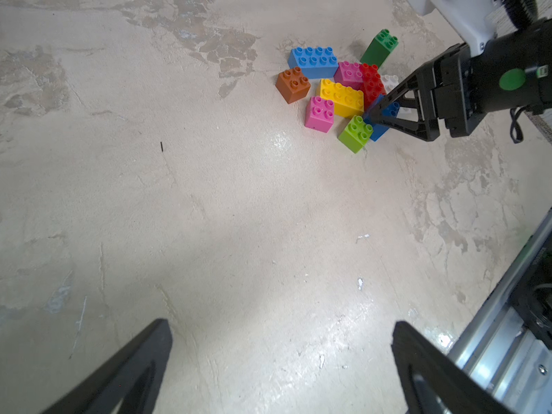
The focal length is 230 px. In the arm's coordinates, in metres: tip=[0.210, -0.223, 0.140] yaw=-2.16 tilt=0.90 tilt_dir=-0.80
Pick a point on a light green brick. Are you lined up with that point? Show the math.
Light green brick: pixel (355, 135)
Spot straight below the gripper: (247, 318)
Gap right in the picture ≈ 0.118 m
Gap up in the picture ≈ 0.191 m
Picture right, in the arm's axes = (cos(yaw), sin(yaw)) = (cos(-2.16), sin(-2.16)) = (-0.556, -0.831)
Picture up, in the arm's axes = (-sin(yaw), cos(yaw)) = (0.831, -0.556)
Move = gap right × picture right + gap up × picture up = 0.118 × (-0.556, -0.831) + 0.191 × (0.831, -0.556) = (0.093, -0.204) m
Goal = tip + move = (0.210, -0.223) + (0.093, -0.204) = (0.303, -0.427) m
Distance to move = √(0.093² + (-0.204)²) = 0.224 m
Lined up (within 0.02 m)? 0.224 ≥ 0.02, so no
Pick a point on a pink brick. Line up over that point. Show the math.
Pink brick: pixel (318, 121)
Spot straight below the gripper: (247, 318)
Gap right in the picture ≈ 0.071 m
Gap up in the picture ≈ 0.203 m
Picture right, in the arm's axes = (cos(yaw), sin(yaw)) = (cos(-2.16), sin(-2.16)) = (-0.556, -0.831)
Picture up, in the arm's axes = (-sin(yaw), cos(yaw)) = (0.831, -0.556)
Move = gap right × picture right + gap up × picture up = 0.071 × (-0.556, -0.831) + 0.203 × (0.831, -0.556) = (0.129, -0.172) m
Goal = tip + move = (0.210, -0.223) + (0.129, -0.172) = (0.339, -0.395) m
Distance to move = √(0.129² + (-0.172)²) = 0.215 m
Already lined up (within 0.02 m)? 0.215 ≥ 0.02, so no
